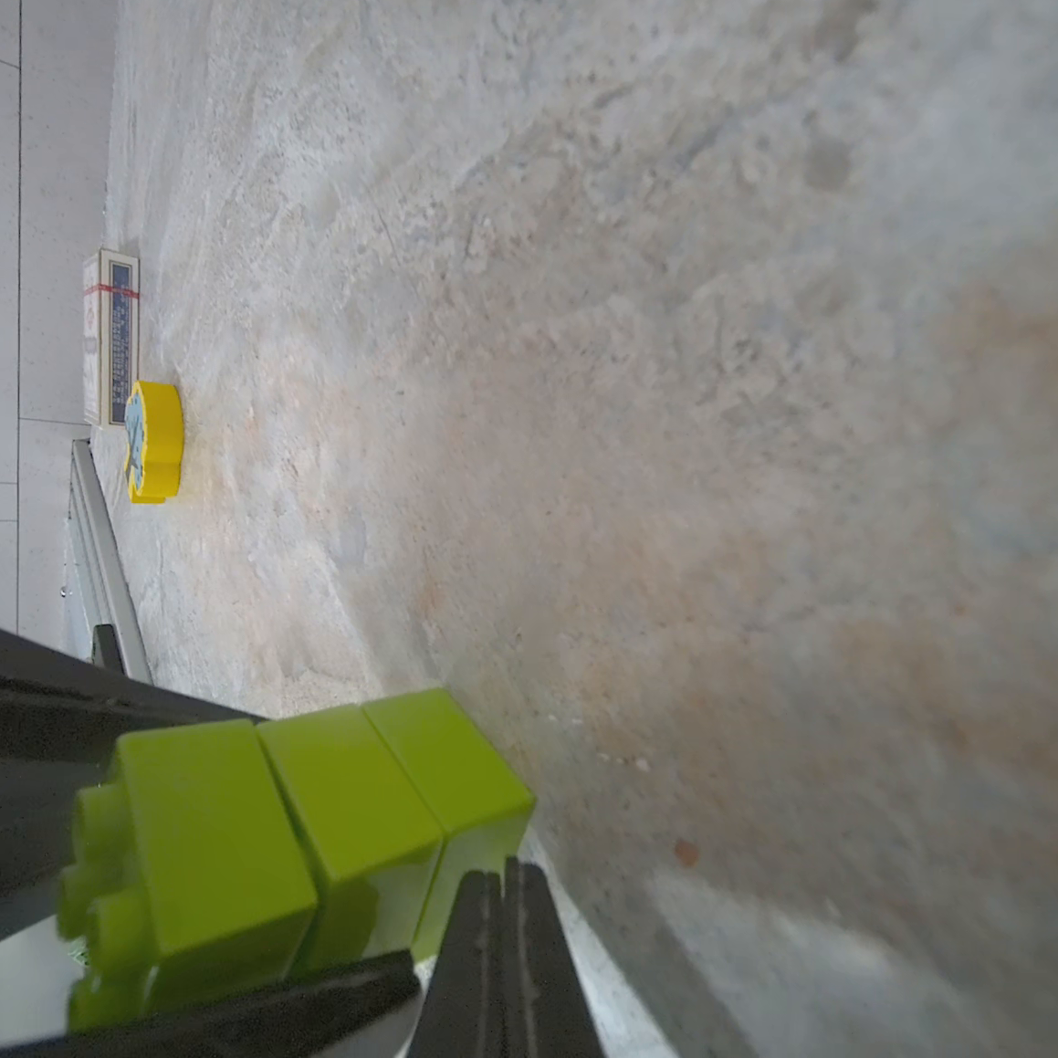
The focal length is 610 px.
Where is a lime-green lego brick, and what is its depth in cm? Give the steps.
Pixel: (362, 820)
Opposite edges: (305, 843), (438, 824)
Size in the image = sqrt((438 - 305)**2 + (843 - 824)**2) = 134 px
Actual size ~ 2.0 cm
Distance from the camera = focal length * actual size / size in the image = 610 * 2.0 / 134 = 9.1 cm
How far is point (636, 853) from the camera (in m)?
0.09
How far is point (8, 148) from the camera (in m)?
0.43
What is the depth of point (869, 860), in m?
0.07
